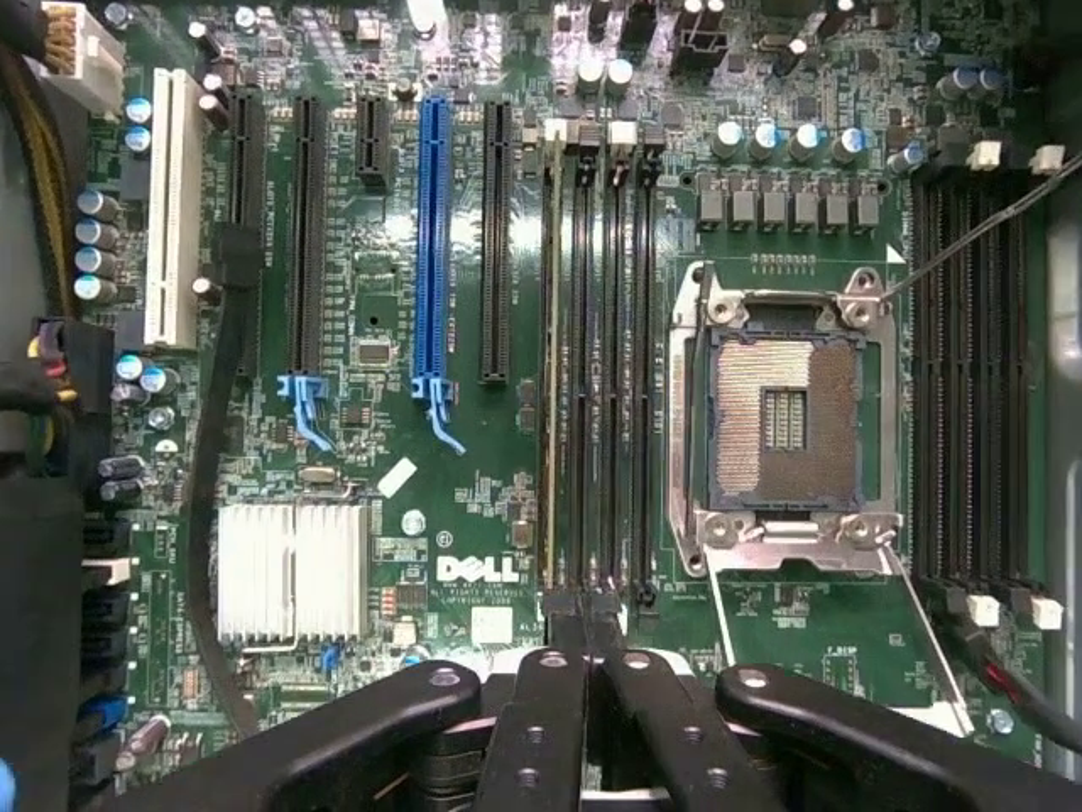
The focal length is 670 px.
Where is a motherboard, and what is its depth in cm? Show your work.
Pixel: (440, 508)
Edges: (112, 394), (1040, 380)
Size in the image = √((1040 - 112)² + (394 - 380)²) = 928 px
Physical size ≈ 30.2 cm
Depth = focal length · physical size / size in the image = 670 · 30.2 / 928 = 21.8 cm
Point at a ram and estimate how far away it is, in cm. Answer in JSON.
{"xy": [551, 339], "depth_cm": 21.7}
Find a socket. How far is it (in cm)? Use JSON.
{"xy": [786, 415], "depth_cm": 21.9}
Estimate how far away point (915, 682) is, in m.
0.220
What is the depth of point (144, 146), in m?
0.209
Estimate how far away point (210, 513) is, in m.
0.213
